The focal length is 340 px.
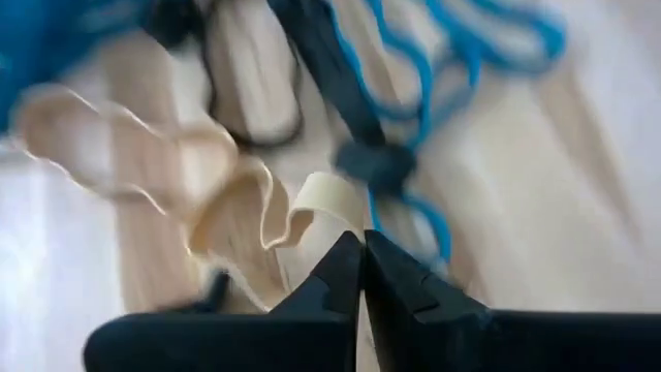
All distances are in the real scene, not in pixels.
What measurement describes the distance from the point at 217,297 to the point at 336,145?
0.11 metres

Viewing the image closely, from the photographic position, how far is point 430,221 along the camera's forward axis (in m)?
0.18

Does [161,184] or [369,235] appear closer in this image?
[369,235]

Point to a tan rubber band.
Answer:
(238, 196)

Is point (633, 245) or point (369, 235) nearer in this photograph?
point (369, 235)

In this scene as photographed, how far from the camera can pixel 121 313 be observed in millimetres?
179

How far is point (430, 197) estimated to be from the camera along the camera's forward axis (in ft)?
0.63

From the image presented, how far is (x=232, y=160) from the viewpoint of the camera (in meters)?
0.20

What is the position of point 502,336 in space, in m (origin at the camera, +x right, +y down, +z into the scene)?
(0.018, 0.016, 0.035)

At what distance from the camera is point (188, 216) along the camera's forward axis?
195 mm

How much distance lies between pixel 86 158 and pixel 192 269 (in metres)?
0.10

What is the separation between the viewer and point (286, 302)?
62 millimetres

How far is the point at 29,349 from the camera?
0.17 meters

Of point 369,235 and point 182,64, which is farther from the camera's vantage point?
point 182,64

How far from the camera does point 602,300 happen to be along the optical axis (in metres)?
0.17

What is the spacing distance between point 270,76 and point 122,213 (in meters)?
0.12

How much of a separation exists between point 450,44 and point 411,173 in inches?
4.35

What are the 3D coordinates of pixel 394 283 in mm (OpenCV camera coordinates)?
(13, 20, 70)
